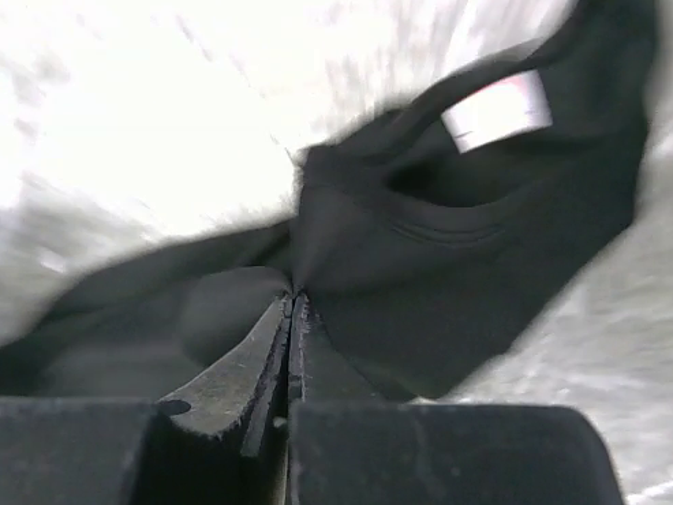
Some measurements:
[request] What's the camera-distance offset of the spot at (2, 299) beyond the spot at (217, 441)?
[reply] 290 mm
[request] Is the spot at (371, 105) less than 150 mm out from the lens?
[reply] nope
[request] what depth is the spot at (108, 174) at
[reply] 316 mm
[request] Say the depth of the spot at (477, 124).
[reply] 281 mm
